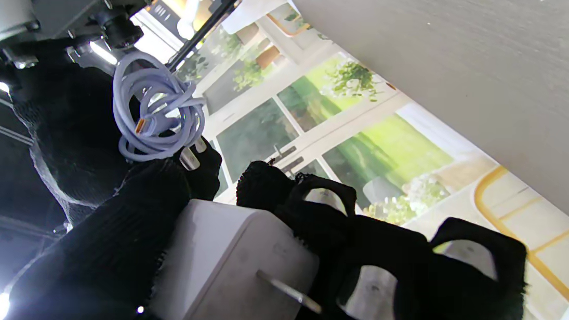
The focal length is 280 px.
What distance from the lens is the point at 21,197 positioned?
2.226 meters

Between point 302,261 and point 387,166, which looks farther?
point 387,166

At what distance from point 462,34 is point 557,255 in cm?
30.0

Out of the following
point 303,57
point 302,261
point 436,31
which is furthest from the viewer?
point 303,57

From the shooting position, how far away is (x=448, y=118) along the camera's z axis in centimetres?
48.1

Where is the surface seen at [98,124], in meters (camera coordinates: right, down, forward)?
(-0.095, -0.018, 0.141)

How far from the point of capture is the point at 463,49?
30.4 cm

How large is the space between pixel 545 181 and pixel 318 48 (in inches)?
23.39

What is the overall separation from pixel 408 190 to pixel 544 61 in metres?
0.286

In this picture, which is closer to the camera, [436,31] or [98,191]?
[98,191]

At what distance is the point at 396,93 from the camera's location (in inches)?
23.63

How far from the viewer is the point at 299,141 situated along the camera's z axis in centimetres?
64.0

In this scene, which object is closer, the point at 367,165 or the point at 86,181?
the point at 86,181

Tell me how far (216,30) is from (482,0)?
977 millimetres

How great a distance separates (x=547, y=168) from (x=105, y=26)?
16.92 inches

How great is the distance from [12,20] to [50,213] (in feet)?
9.652

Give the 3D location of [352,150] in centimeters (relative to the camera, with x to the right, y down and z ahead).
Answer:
(13.3, -1.7, 56.6)

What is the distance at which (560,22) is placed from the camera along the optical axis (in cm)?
18.8

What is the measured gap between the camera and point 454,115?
0.445 meters

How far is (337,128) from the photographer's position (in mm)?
614

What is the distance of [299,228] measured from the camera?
0.072 meters

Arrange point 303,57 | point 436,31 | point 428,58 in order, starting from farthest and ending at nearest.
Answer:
point 303,57
point 428,58
point 436,31

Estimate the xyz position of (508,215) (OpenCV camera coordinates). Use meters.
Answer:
(0.309, 0.077, 0.402)
